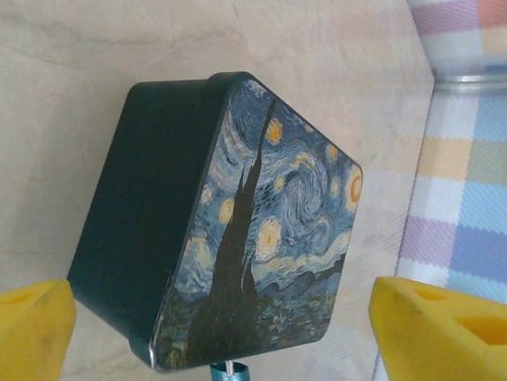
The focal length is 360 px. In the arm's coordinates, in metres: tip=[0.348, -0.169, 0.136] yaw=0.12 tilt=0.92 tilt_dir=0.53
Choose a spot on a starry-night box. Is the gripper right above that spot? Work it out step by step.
Starry-night box: pixel (210, 256)
Where the gripper would land: (25, 217)
Error right in the image ≈ 0.043 m
Error up in the image ≈ -0.013 m
Image right, in the arm's axes = (cos(yaw), sin(yaw)) = (cos(0.12), sin(0.12)) = (0.993, 0.120)
Image up, in the arm's axes = (-sin(yaw), cos(yaw)) = (-0.120, 0.993)
Move = error right × image right + error up × image up = 0.043 × (0.993, 0.120) + (-0.013) × (-0.120, 0.993) = (0.044, -0.008) m
Target = tip + move = (0.348, -0.169) + (0.044, -0.008) = (0.392, -0.177) m
Length of the move = √(0.044² + (-0.008)²) = 0.045 m
Lined up (within 0.02 m)? 0.045 ≥ 0.02, so no
